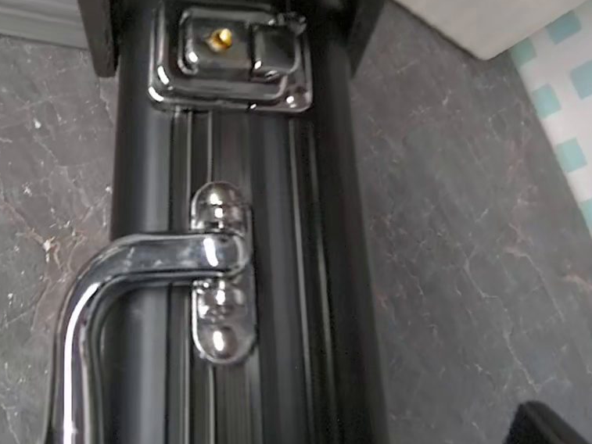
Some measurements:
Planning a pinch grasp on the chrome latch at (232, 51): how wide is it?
1.1 in.
